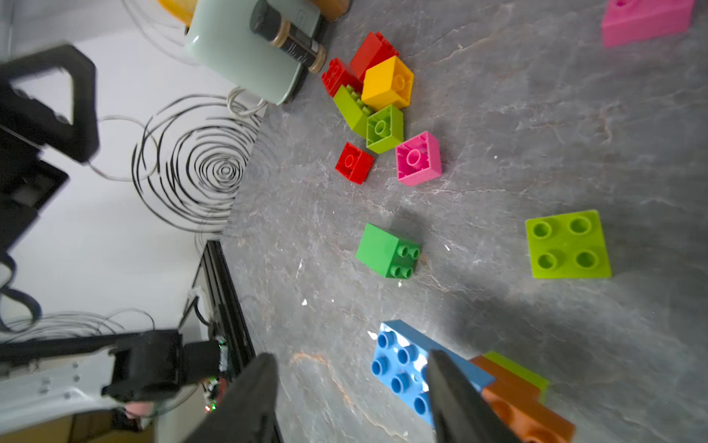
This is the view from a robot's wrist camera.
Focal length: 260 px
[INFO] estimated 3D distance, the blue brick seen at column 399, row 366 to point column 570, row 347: 9.4 centimetres
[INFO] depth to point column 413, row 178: 21.7 centimetres
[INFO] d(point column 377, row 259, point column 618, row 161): 15.6 centimetres
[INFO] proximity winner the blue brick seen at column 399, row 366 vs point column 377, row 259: the blue brick seen at column 399, row 366
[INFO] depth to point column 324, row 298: 30.1 centimetres
